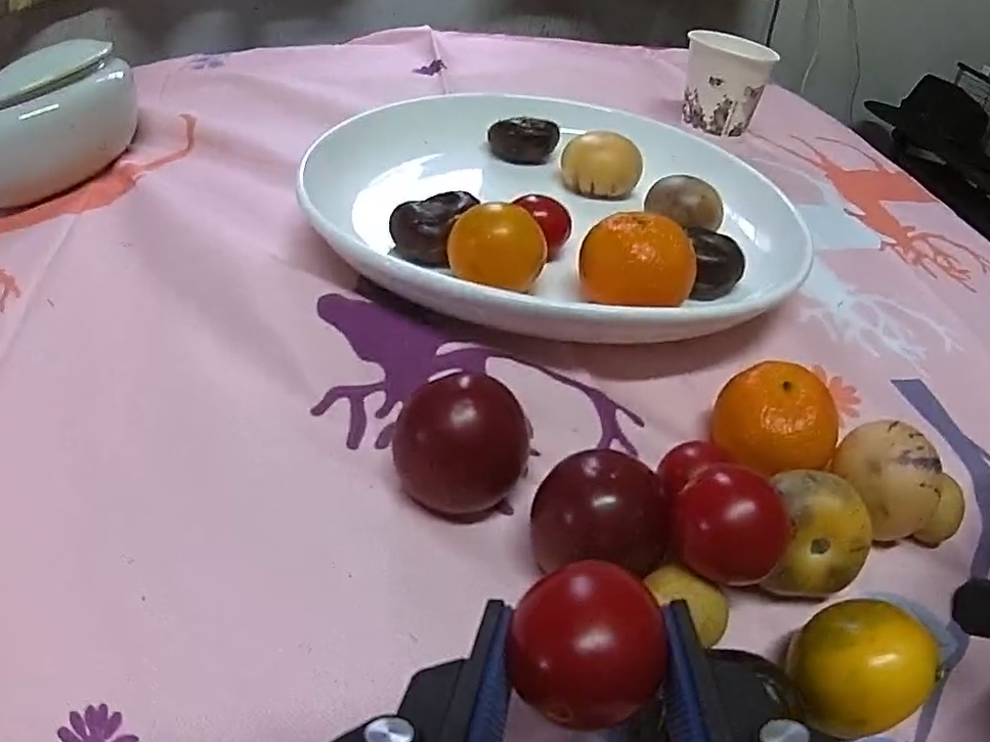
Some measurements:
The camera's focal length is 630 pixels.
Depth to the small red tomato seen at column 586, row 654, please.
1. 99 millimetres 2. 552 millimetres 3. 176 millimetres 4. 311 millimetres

1. 99 millimetres

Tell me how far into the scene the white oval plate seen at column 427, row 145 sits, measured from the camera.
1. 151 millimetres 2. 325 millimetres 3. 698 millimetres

2. 325 millimetres

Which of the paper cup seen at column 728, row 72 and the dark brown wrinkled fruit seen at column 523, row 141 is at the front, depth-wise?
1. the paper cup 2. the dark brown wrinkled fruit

2. the dark brown wrinkled fruit

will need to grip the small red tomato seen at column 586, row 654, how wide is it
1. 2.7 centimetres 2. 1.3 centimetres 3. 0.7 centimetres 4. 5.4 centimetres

1. 2.7 centimetres

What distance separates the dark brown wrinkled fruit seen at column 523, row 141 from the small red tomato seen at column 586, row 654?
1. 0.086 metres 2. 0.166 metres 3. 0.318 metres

3. 0.318 metres

